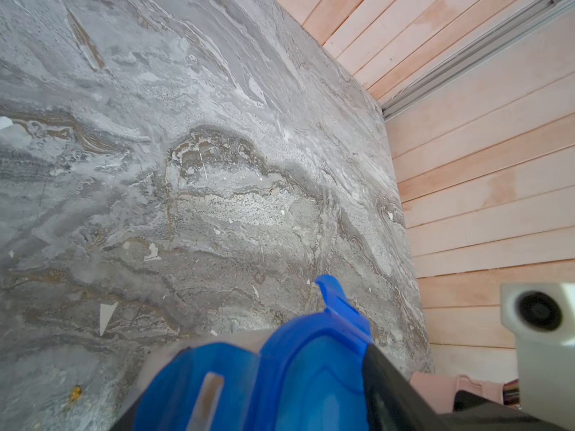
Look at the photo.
Q: Of point (16,54) and point (432,154), which lies nearer to the camera? Answer in a sentence.
A: Point (16,54) sits closer.
Q: Of point (548,338) and point (89,151), which lies nearer to the camera? Answer in a sentence.
A: Point (548,338) sits closer.
Q: Of point (392,334) and point (5,385), which lies nearer to the camera? Answer in a sentence.
A: Point (5,385) sits closer.
Q: Point (496,268) is how far from the camera? Tell me briefly.
A: Estimated at 50.3 cm.
